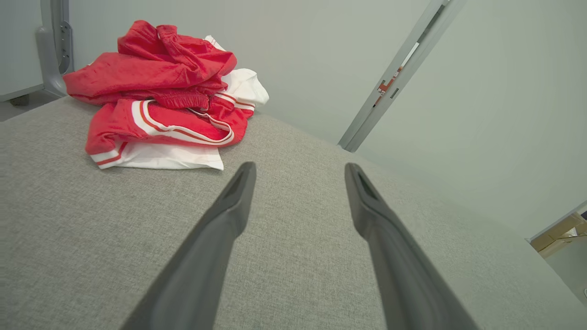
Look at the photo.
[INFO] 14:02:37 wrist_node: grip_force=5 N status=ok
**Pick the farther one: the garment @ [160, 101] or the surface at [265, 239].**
the garment @ [160, 101]

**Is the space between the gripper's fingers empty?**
Yes, there is nothing held between the fingers.

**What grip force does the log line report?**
5 N

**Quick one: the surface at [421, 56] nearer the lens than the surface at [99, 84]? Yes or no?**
no

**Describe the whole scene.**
A crumpled pile of red and white fabric lies on a grey textured surface, toward the upper left. Two dark gripper fingers reach in from the bottom, with nothing between them. A pale wall or panel and a metal upright stand behind the surface.

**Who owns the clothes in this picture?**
Can't tell from the photo.

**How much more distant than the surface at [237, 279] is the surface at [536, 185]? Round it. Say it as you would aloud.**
sixty-four centimetres

